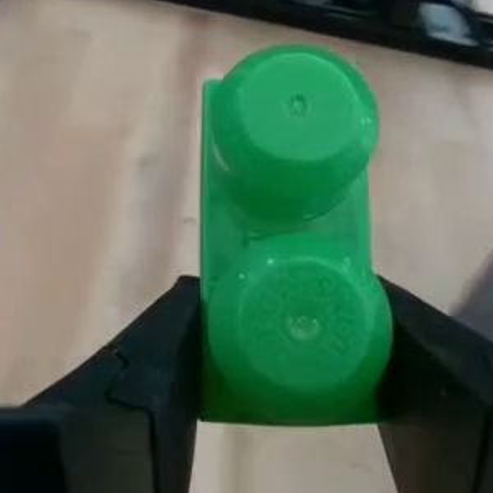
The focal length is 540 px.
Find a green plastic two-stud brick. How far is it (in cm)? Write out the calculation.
Position in the image: (291, 263)
Endpoints: (296, 47), (296, 424)
Span in the image = 424 - 47 = 377 px
Physical span ≈ 5.6 cm
Depth = focal length * physical span / span in the image = 540 * 5.6 / 377 = 8.0 cm
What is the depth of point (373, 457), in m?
0.270
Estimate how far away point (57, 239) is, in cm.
31.2
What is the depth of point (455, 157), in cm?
42.9
